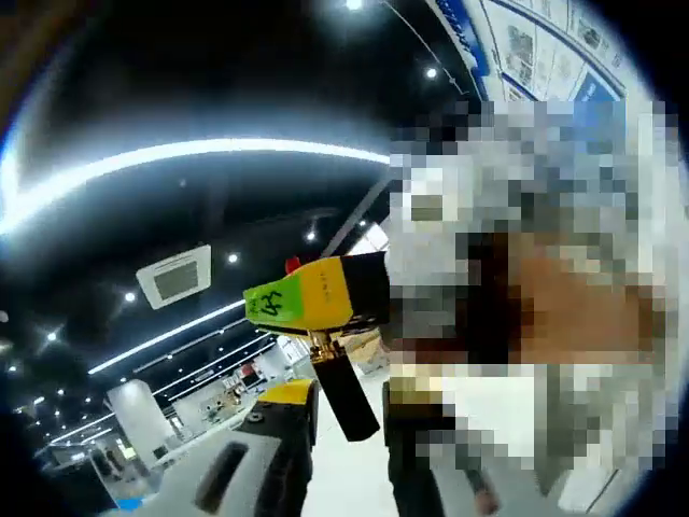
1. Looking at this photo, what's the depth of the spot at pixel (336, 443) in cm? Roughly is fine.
47 cm
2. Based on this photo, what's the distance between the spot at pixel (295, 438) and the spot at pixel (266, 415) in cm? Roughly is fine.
2 cm
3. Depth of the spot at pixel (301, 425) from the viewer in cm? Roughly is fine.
7 cm
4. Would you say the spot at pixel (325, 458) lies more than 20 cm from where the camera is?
Yes
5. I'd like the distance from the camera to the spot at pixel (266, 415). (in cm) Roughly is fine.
7 cm
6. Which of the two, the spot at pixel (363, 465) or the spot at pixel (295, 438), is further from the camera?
The spot at pixel (363, 465)
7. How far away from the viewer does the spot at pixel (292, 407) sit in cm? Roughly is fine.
8 cm
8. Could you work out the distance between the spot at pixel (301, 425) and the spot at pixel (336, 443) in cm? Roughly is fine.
56 cm
